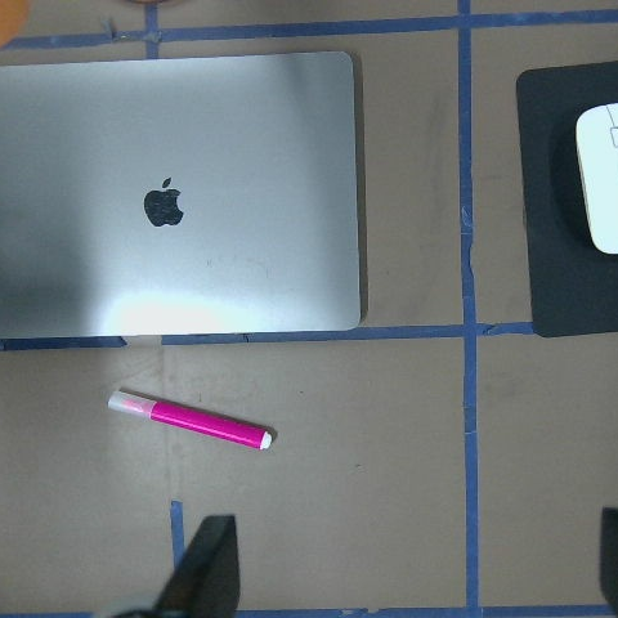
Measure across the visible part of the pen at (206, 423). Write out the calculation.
Physical size ≈ 13.7 cm
Endpoints: (109, 397), (271, 441)
Apparent size = √((271 - 109)² + (441 - 397)²) = 168 px
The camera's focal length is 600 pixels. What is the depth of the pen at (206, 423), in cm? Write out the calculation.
Distance = focal length × physical size / apparent size = 600 × 13.7 / 168 = 48.9 cm
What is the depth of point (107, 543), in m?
0.508
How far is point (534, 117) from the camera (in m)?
0.464
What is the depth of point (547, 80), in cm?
46.1
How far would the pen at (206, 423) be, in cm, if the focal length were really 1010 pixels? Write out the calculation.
Distance = focal length × physical size / apparent size = 1010 × 13.7 / 168 = 82.4 cm
